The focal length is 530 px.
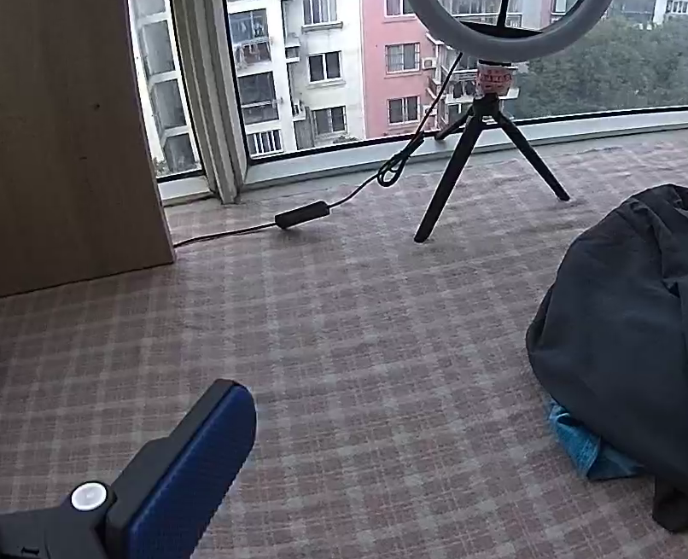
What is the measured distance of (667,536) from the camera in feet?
1.047

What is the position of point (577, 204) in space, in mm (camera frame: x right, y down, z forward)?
(311, -99, 649)

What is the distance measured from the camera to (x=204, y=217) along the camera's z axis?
717 mm

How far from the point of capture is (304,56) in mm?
681

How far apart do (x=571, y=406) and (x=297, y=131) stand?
54.8 cm

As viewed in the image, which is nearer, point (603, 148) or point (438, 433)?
point (438, 433)

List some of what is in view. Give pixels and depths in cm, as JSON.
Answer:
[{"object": "dark grey garment", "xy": [650, 319], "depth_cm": 41.1}, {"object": "black tripod", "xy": [505, 3], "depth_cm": 50.4}]

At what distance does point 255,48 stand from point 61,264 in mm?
387

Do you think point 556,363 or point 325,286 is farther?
point 325,286

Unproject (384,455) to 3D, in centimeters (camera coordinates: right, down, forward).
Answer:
(2.9, 14.7, 42.5)

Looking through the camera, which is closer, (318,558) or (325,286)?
(318,558)

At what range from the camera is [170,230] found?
701mm

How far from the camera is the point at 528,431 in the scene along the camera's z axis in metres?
0.419

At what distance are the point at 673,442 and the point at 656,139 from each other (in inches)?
25.13

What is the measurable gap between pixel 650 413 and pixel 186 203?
2.134ft

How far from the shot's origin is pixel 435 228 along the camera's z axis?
643 mm

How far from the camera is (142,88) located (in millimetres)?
669

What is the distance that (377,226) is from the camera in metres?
0.659
